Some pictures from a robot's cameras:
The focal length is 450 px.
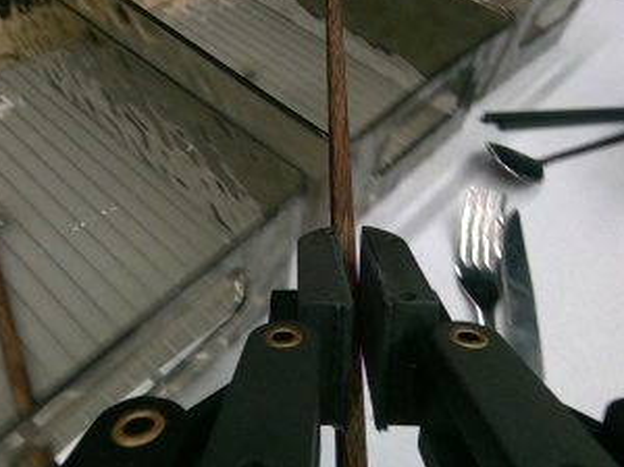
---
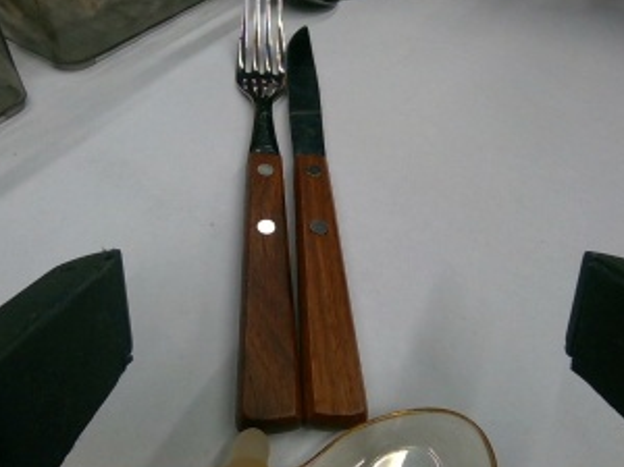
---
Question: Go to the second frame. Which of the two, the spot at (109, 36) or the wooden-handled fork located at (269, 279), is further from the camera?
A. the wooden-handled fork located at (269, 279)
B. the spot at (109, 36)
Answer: B. the spot at (109, 36)

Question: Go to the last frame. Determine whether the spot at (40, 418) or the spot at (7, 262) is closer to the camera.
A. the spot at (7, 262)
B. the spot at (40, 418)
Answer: B. the spot at (40, 418)

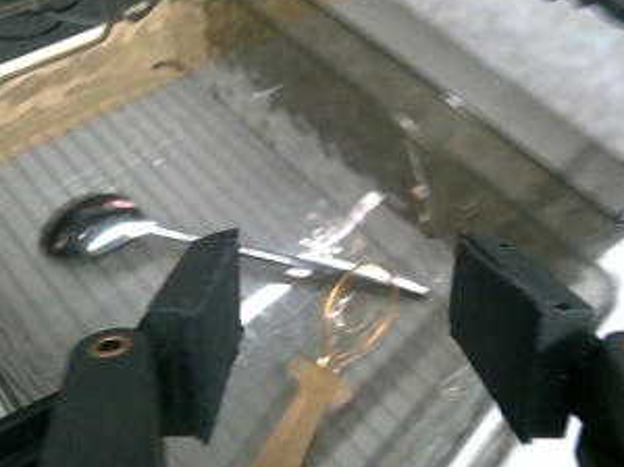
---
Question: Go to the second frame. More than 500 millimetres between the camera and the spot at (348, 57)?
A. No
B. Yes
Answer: A. No

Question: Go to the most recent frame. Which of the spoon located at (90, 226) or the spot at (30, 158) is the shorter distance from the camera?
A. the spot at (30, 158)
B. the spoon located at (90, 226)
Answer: B. the spoon located at (90, 226)

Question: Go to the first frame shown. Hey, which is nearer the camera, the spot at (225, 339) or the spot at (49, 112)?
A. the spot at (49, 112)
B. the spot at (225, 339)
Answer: B. the spot at (225, 339)

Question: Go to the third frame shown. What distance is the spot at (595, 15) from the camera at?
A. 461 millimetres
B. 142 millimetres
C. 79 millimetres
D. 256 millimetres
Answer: D. 256 millimetres

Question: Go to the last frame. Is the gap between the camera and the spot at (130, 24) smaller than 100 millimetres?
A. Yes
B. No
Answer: B. No

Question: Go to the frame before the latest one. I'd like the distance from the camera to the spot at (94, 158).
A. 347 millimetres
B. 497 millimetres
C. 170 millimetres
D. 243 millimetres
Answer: C. 170 millimetres

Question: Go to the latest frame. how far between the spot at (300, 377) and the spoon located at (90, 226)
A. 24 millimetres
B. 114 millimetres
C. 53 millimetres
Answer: B. 114 millimetres

